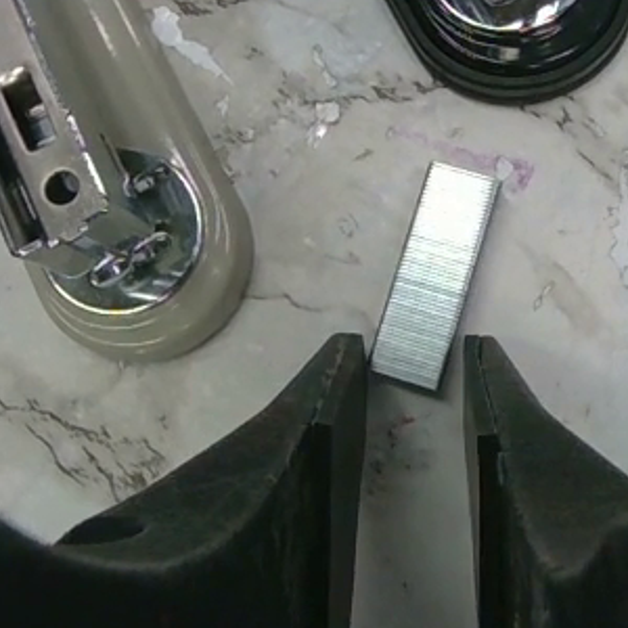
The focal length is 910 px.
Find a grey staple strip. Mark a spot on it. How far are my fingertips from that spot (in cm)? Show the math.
Where the fingertips would meet: pixel (417, 356), depth ≈ 14.9 cm
Grey staple strip: pixel (428, 294), depth ≈ 15.3 cm
Forward = object depth - fingertip depth = 15.3 - 14.9 = 0.4 cm
Right of the fingertips ≈ 0.2 cm
Down from the fingertips ≈ -1.0 cm
Straight-line distance = √(forward² + right² + down²) = √(0.4² + 0.2² + (-1.0)²) = 1.1 cm
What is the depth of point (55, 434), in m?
0.16
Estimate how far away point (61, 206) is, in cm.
13.2
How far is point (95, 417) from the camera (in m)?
0.16
